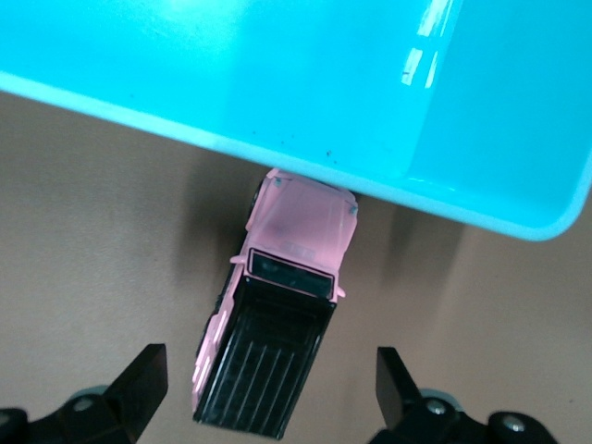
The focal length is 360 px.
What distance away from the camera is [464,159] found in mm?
165

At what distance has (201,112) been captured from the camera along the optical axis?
17.1 cm

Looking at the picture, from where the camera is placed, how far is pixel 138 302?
0.588 ft

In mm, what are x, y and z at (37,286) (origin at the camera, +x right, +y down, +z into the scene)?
(-126, 30, 171)

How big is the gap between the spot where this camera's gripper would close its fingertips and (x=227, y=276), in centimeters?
4.7

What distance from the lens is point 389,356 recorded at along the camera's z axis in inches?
5.36

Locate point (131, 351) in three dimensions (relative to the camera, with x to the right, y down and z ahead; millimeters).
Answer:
(-86, 66, 184)

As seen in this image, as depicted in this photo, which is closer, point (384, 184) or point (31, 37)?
point (384, 184)

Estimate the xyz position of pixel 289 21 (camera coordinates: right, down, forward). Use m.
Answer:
(-0.004, -0.096, 0.168)

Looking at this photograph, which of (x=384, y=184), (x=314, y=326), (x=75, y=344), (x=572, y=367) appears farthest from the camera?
(x=572, y=367)

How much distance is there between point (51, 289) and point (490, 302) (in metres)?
0.236

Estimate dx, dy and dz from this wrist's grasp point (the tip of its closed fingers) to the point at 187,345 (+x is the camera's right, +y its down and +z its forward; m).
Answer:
(-0.047, 0.005, 0.024)

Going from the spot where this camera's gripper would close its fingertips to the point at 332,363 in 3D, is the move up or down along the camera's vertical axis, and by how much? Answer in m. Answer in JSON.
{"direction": "down", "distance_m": 0.020}

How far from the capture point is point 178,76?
16.6cm

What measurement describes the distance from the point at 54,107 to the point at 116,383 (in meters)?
0.124

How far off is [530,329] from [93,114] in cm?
25.0

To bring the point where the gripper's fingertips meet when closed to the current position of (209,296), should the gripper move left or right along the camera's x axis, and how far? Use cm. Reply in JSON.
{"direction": "left", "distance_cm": 3.5}

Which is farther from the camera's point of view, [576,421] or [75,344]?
[576,421]

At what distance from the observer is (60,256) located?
17.0 cm

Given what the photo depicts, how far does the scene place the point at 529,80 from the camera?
0.145 metres

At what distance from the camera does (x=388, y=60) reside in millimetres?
179

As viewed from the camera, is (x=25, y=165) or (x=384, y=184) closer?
(x=384, y=184)

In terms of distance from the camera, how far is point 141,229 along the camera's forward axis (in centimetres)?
17.4

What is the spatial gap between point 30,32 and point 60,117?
37 mm

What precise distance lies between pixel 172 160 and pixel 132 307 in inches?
3.01

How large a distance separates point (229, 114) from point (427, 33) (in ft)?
0.359

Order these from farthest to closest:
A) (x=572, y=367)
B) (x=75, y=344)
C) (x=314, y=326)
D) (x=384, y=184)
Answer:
(x=572, y=367), (x=75, y=344), (x=314, y=326), (x=384, y=184)
